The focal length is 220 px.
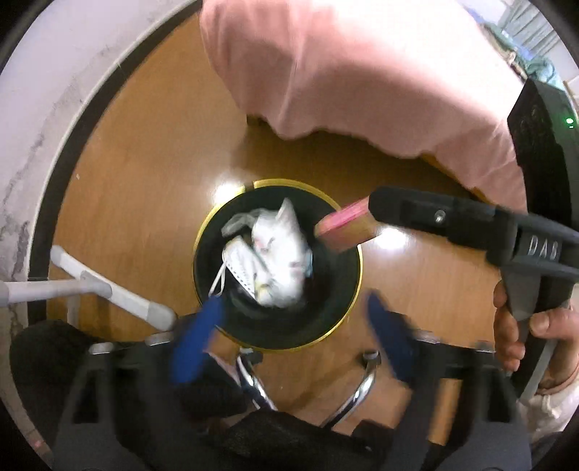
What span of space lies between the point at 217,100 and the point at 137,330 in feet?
1.101

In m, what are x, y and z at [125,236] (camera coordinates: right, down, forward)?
(-0.207, -0.001, 0.222)

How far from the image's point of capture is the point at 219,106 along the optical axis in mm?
263

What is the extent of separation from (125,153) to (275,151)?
218 mm

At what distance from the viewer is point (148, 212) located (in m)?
0.230

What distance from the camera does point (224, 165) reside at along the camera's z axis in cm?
25.3

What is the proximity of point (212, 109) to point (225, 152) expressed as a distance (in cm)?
7.8

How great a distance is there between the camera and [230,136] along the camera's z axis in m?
0.260

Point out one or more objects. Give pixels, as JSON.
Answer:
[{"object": "face mask", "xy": [241, 266]}, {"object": "black gold-rimmed trash bin", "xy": [356, 290]}]

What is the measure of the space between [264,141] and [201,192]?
10.3 centimetres

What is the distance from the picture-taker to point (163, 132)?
0.799ft

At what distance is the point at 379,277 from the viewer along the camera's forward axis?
238mm

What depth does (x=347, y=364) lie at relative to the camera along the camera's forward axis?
22.9 cm

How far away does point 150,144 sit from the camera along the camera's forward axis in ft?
0.784

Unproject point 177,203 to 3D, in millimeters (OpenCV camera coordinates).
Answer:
(-134, -40, 238)
